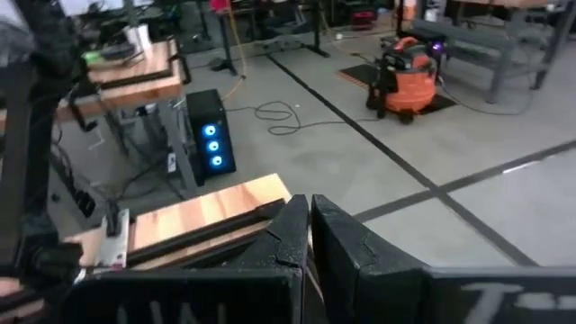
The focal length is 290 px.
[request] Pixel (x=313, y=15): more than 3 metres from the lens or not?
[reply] yes
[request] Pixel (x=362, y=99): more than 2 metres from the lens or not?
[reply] yes
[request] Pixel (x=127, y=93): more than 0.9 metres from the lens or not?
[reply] yes
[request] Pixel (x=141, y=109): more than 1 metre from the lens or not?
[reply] yes
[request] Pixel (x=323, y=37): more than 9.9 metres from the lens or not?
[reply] no
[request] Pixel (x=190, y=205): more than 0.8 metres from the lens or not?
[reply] no
